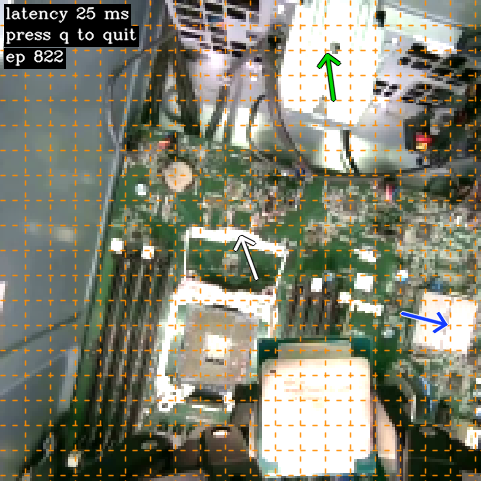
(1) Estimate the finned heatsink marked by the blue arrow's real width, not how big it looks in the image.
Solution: 47 millimeters wide.
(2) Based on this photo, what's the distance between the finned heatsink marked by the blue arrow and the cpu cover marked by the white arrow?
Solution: About 161 millimeters apart.
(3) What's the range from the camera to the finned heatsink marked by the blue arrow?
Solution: 288 millimeters from the camera.
